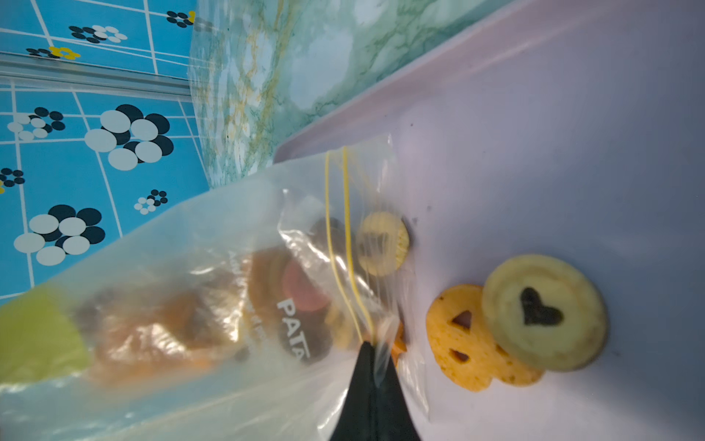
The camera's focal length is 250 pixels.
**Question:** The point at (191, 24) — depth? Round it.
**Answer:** 44 centimeters

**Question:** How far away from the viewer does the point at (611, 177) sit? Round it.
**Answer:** 7 centimeters

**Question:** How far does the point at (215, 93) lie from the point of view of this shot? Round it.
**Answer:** 39 centimeters

